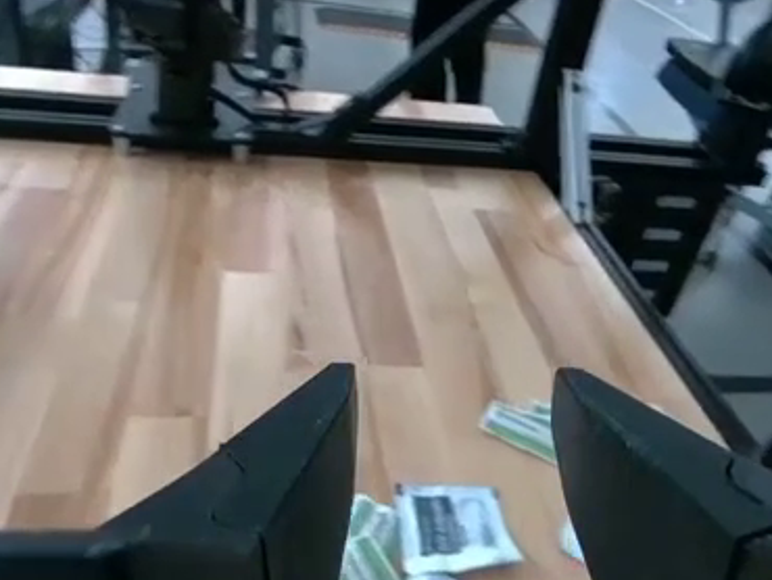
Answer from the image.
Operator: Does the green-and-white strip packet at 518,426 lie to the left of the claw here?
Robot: No.
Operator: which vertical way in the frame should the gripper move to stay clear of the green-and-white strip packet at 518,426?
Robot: up
